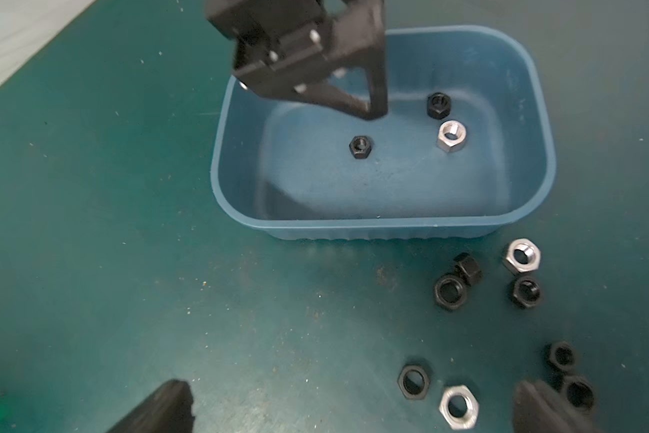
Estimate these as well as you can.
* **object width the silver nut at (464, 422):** 0.025 m.
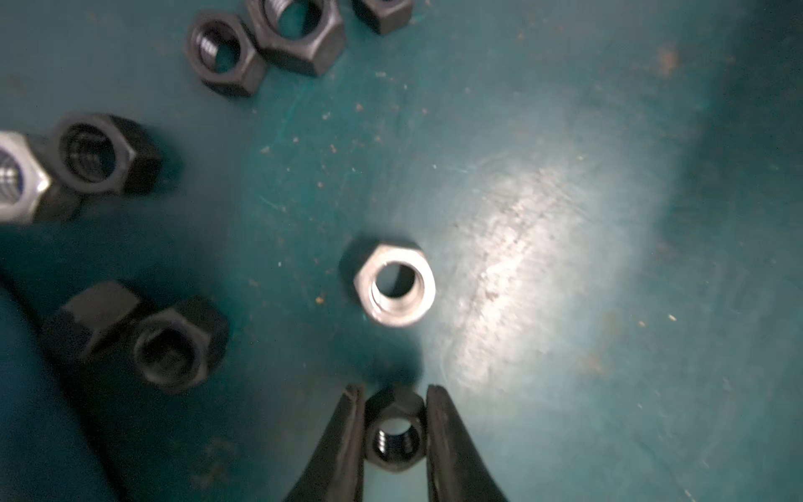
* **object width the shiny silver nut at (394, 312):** 0.023 m.
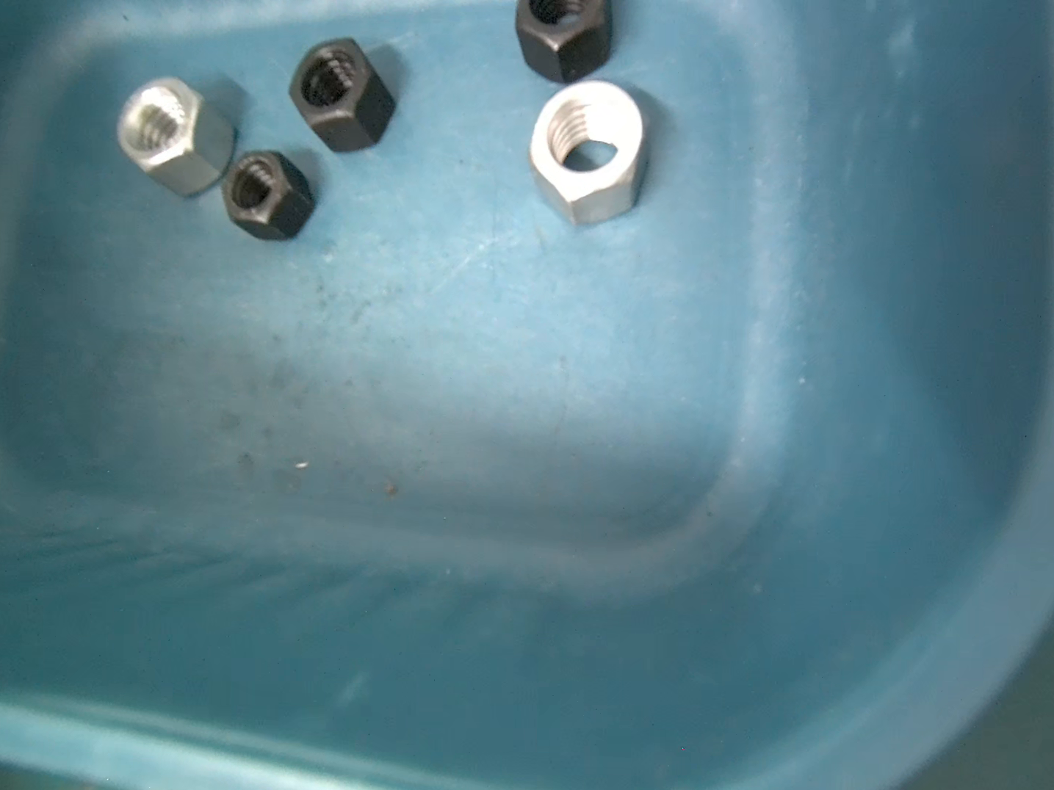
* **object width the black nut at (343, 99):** 0.021 m.
